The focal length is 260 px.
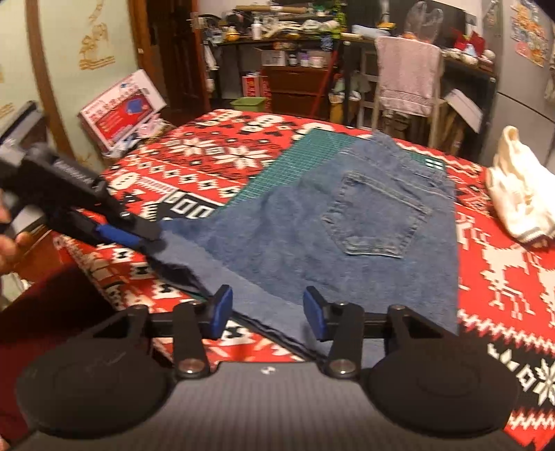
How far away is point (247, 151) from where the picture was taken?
48.0 centimetres

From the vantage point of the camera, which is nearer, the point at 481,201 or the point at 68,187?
the point at 68,187

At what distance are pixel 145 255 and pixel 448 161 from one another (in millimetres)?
572

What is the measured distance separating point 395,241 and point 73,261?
42.4 centimetres

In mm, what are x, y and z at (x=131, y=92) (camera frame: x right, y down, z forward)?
(-901, -902, 1359)

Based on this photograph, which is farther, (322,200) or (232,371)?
(322,200)

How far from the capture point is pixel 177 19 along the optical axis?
6.000ft

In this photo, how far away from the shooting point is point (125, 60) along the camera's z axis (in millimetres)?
1306

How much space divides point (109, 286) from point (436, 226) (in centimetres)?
39.1

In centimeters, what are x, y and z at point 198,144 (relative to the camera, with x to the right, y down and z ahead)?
(-14.9, -18.1, 52.0)

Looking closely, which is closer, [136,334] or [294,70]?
[136,334]

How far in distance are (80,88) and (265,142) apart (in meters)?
1.491

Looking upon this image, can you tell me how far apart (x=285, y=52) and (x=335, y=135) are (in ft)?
5.107

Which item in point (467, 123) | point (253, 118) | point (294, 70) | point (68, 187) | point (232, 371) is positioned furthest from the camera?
point (294, 70)

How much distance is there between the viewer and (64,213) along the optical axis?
202 millimetres

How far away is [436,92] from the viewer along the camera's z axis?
890mm

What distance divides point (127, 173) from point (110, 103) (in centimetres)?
126.0

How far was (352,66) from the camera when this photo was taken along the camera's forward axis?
1.474 meters

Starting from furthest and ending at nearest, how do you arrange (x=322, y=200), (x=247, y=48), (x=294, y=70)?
(x=247, y=48) → (x=294, y=70) → (x=322, y=200)

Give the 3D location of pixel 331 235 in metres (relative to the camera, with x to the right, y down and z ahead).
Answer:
(0.067, 0.007, 0.268)

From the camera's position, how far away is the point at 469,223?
0.959 feet

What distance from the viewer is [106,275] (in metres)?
0.265

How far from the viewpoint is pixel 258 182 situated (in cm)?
38.5
